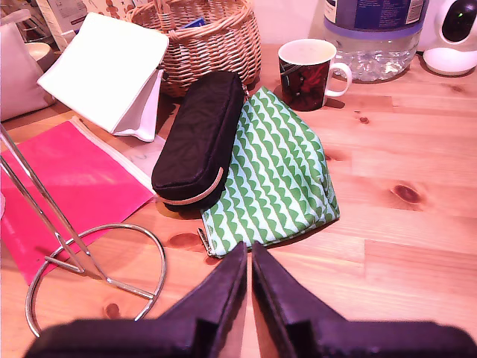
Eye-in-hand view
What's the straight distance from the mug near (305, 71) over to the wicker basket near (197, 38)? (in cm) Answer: 15.8 cm
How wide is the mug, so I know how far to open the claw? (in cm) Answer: 9.6 cm
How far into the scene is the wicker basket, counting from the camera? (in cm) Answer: 47.6 cm
